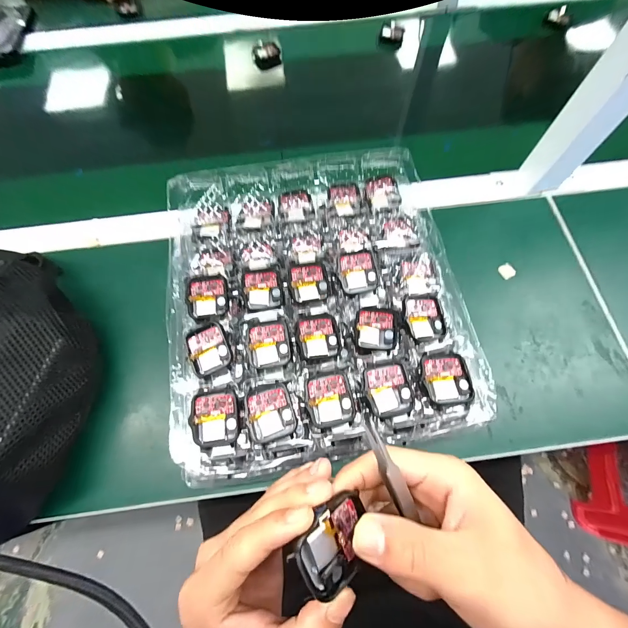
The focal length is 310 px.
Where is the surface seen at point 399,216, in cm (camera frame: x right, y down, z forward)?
(9.0, -10.3, 33.1)

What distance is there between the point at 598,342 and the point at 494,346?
0.361ft

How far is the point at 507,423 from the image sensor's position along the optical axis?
1.032 ft

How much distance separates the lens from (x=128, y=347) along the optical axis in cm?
35.4

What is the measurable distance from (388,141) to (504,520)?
0.88 metres

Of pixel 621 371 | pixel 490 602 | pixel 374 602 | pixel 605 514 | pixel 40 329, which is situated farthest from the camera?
pixel 605 514

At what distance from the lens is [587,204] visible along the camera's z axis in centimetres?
42.9

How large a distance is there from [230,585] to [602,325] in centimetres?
42.6

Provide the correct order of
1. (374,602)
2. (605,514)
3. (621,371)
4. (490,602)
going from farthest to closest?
(605,514), (621,371), (374,602), (490,602)

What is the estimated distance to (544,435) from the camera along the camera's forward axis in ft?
1.01

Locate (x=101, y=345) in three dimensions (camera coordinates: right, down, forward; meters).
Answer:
(-0.222, 0.033, 0.327)

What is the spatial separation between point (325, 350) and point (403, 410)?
82 millimetres

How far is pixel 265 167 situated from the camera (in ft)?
1.11

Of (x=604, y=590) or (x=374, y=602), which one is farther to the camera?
(x=604, y=590)

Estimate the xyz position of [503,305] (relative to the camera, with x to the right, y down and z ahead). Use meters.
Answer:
(0.219, -0.010, 0.363)

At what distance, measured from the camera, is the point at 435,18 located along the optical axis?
0.60 metres

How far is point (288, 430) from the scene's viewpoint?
252 millimetres

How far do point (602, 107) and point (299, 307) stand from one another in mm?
355

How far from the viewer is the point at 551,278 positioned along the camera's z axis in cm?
36.8

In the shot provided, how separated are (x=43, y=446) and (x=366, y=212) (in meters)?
0.37

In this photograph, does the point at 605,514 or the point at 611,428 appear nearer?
the point at 611,428

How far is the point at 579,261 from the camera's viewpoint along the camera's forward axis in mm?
376

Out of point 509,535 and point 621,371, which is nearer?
point 509,535
